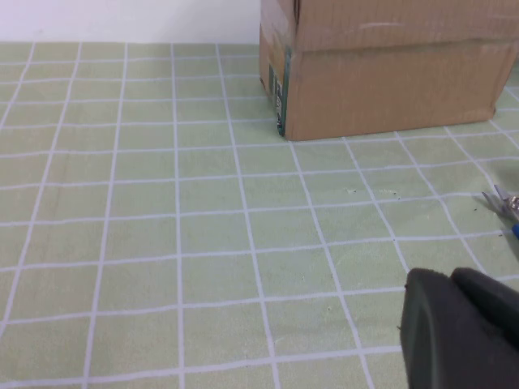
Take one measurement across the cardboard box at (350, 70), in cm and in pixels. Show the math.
Actual size ≈ 21.5 cm
Edge pixels: (260, 70), (510, 70)
Apparent size = 510 − 260 = 250 px
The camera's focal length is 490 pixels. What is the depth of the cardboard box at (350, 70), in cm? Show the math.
Depth = focal length × actual size ÷ apparent size = 490 × 21.5 ÷ 250 = 42.1 cm
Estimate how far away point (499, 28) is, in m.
0.392
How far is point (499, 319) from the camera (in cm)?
8.9
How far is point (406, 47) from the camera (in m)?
0.384
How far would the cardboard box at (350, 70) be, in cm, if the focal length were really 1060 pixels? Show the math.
Depth = focal length × actual size ÷ apparent size = 1060 × 21.5 ÷ 250 = 91.2 cm
